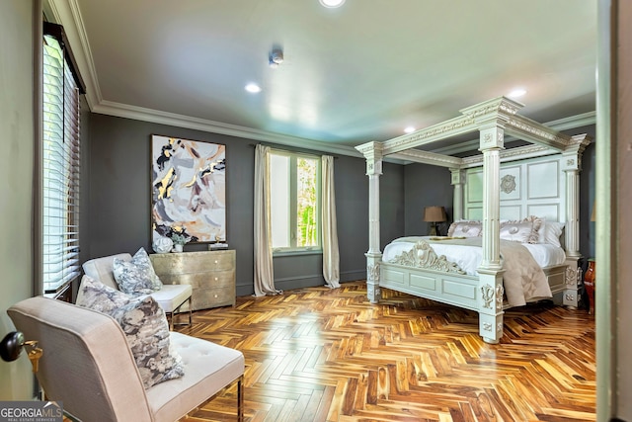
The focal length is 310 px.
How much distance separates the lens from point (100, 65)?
278cm

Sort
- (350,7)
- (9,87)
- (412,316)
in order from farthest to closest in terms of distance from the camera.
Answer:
(412,316)
(350,7)
(9,87)

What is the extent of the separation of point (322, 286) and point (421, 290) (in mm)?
2109

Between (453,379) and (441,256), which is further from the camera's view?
(441,256)

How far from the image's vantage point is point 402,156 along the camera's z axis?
4.43m

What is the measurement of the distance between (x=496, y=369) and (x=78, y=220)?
12.4 ft

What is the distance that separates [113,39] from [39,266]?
6.06 feet

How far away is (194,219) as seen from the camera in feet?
13.9

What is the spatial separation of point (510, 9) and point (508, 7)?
3cm

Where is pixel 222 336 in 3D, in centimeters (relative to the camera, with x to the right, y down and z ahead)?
(-93, 125, 310)

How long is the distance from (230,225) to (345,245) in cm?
228

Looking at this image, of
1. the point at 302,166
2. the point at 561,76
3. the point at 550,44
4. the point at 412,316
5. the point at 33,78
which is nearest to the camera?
the point at 33,78

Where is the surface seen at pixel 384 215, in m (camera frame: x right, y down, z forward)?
(1.43, 0.10, 6.46)

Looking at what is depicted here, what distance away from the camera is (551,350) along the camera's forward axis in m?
2.75

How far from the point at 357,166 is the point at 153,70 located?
13.1 feet

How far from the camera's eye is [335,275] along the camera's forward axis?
5527 mm

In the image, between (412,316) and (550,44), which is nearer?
(550,44)

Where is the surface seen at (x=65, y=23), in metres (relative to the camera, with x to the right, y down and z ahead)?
(-1.66, -1.24, 2.05)

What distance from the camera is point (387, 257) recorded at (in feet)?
14.2

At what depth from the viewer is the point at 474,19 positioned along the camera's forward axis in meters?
2.13

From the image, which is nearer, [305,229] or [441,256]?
[441,256]

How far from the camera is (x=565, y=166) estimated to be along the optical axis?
4.12 meters

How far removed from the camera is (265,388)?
7.07 feet
